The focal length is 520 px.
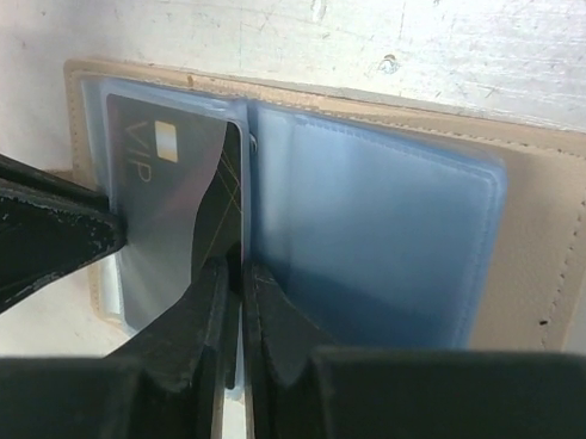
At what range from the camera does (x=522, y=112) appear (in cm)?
10.1

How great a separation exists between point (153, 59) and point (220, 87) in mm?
28

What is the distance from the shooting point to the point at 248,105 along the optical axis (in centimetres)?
13.5

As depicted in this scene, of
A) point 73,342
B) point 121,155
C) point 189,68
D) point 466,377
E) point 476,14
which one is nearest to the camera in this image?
point 466,377

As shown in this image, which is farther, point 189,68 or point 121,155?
point 121,155

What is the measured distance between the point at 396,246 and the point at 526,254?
2.7 centimetres

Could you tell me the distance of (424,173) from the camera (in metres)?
0.113

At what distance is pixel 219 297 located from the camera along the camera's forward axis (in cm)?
11.3

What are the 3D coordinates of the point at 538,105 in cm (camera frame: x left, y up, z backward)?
(-4.5, 2.1, -10.0)

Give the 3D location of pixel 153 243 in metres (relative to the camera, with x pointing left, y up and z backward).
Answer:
(0.047, -0.008, -0.169)

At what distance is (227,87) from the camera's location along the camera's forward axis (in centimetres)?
13.9

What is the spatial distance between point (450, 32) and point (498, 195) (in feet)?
0.110

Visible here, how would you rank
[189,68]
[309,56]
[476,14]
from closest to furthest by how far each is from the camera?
[476,14] < [309,56] < [189,68]

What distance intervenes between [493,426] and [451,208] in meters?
0.084

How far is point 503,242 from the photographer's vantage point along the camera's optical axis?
0.364ft

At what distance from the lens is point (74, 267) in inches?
6.43

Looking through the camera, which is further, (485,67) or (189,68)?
(189,68)

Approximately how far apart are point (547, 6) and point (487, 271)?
0.053 meters

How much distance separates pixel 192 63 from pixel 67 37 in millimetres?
60

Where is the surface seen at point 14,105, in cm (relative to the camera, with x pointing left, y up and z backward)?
(11.5, 4.7, -20.3)

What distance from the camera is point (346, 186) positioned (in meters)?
0.125

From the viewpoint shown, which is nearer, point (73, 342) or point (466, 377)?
point (466, 377)

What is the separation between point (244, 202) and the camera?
0.461 ft
